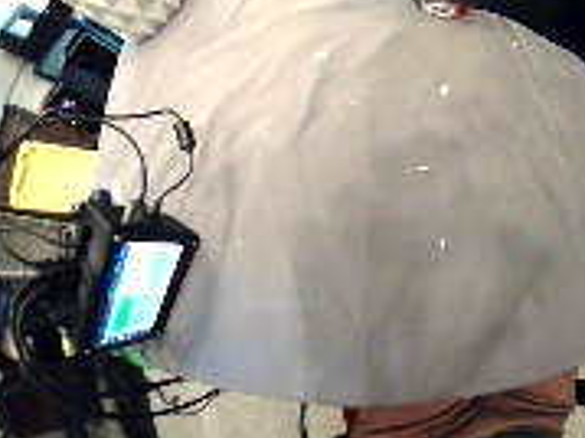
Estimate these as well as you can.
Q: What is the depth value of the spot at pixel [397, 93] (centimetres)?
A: 18.3 cm.
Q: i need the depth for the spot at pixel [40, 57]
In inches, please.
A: 51.2 in.
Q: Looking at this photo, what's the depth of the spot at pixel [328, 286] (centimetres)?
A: 17.2 cm.
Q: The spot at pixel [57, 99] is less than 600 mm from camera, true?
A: No.
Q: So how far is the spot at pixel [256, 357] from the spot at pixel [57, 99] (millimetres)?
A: 2250 mm.
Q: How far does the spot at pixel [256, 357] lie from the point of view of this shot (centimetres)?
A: 17.7 cm.
